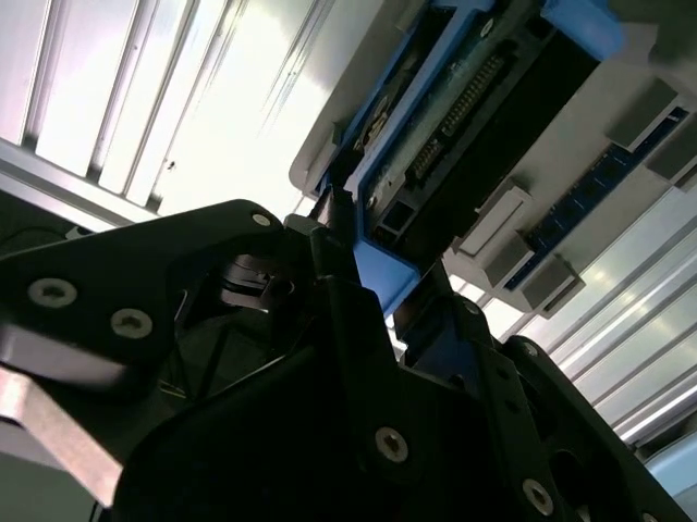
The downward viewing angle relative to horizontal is 59°.
